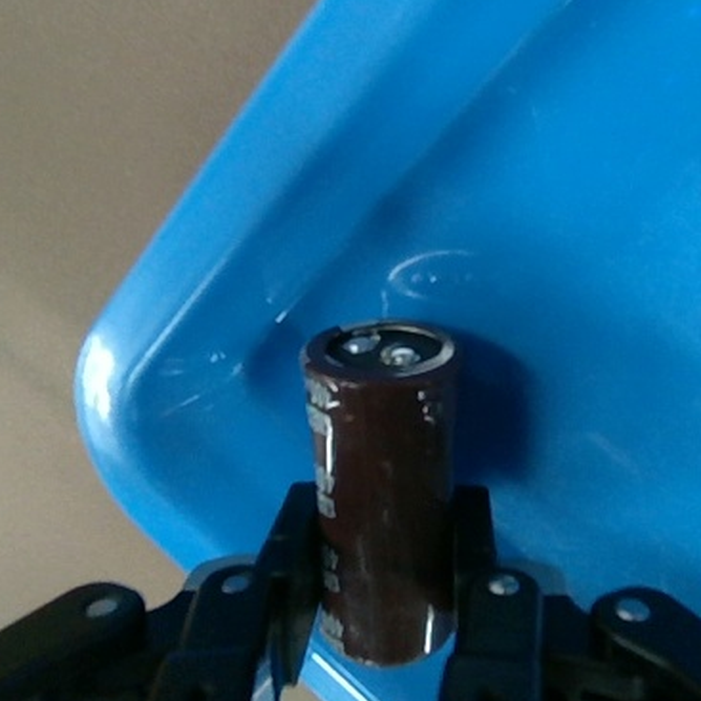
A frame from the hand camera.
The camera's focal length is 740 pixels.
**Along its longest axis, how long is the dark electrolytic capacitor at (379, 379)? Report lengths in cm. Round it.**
7

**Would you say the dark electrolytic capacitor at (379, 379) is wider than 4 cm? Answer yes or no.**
no

